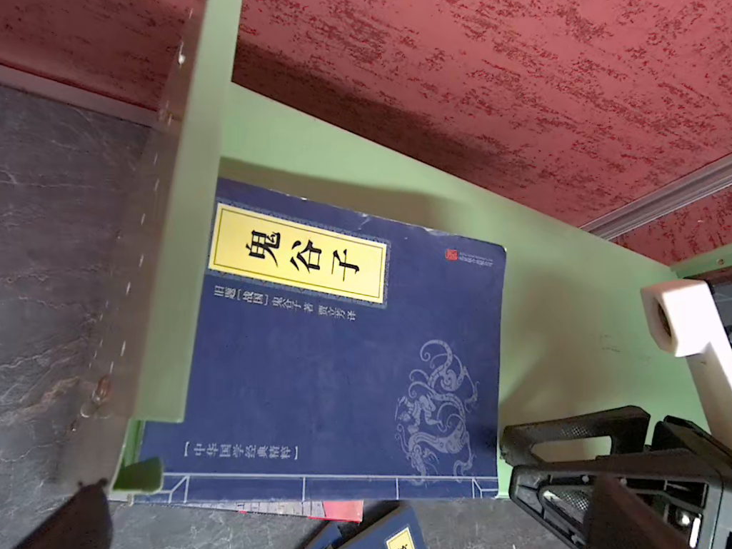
(1) Point <528, 430> is how far from the camera?
[A] 8.7 centimeters
[B] 15.8 centimeters
[C] 28.6 centimeters
[D] 51.8 centimeters
Solution: [C]
(2) From point <41, 513>, how far is point <138, 144>?
[A] 33.6 centimeters
[B] 23.6 centimeters
Solution: [A]
(3) Calculate the distance from point <463, 265> to point <528, 430>.
[A] 4.1 centimeters
[B] 6.3 centimeters
[C] 14.4 centimeters
[D] 9.5 centimeters
Solution: [D]
(4) From point <224, 436>, how far is point <570, 481>?
[A] 22.9 centimeters
[B] 15.6 centimeters
Solution: [B]
(5) Need to know the nearer one: point <224, 436> or point <41, 513>.
[A] point <41, 513>
[B] point <224, 436>
Solution: [B]
(6) How far back from the lens is point <699, 9>?
[A] 282.8 centimeters
[B] 48.0 centimeters
[C] 156.6 centimeters
[D] 86.7 centimeters
Solution: [B]
